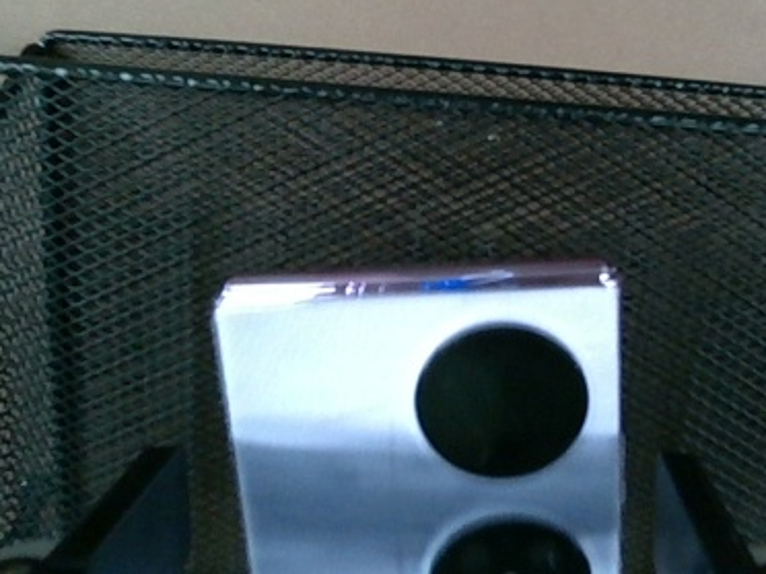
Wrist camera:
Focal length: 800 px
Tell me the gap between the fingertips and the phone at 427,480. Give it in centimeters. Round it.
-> 3 cm
